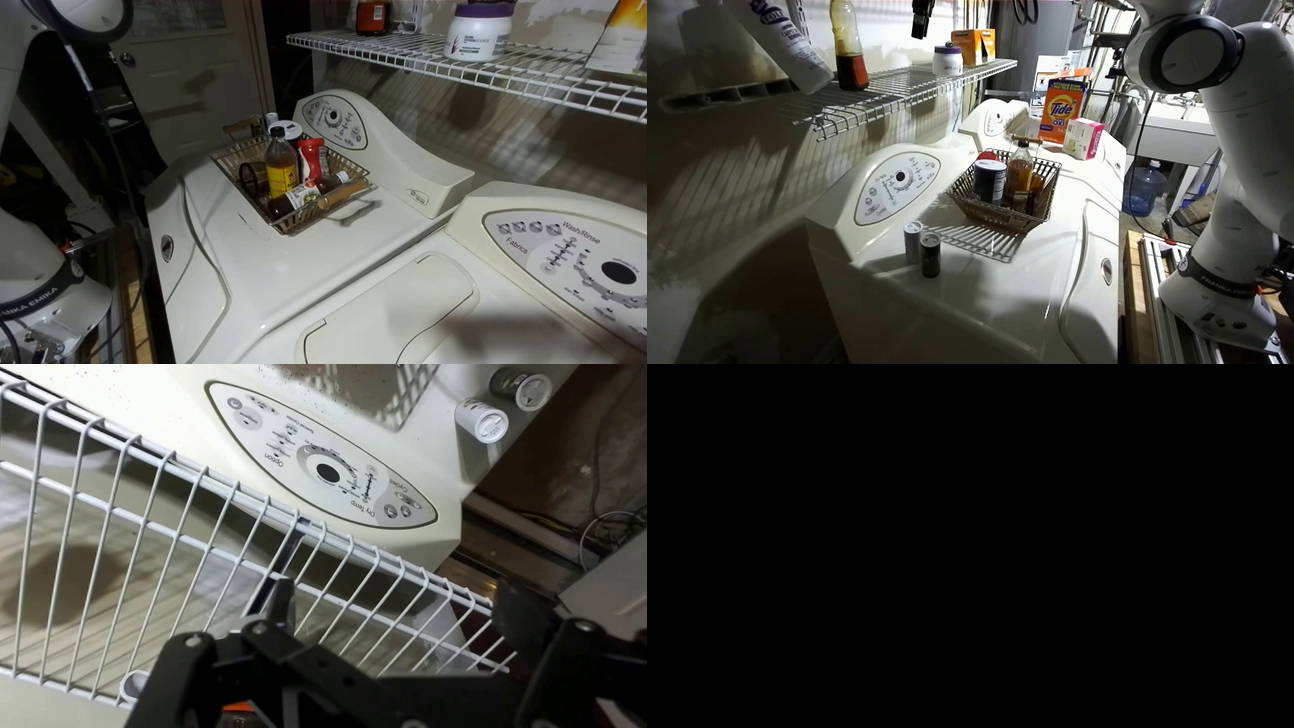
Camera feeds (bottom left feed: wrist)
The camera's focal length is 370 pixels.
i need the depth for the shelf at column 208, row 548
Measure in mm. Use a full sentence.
Relative to the camera, the shelf at column 208, row 548 sits at a depth of 292 mm.
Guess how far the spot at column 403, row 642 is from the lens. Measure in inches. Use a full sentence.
The distance between the lens and the spot at column 403, row 642 is 31.3 in.
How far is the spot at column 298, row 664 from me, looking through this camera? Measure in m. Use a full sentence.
The estimated depth of the spot at column 298, row 664 from the camera is 0.093 m.
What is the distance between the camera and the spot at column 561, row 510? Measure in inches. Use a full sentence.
The spot at column 561, row 510 lies at roughly 64.5 in from the camera.
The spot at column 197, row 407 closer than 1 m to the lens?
Yep
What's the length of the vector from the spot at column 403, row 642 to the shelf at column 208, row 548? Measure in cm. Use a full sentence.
The distance separating the spot at column 403, row 642 and the shelf at column 208, row 548 is roughly 60.0 cm.
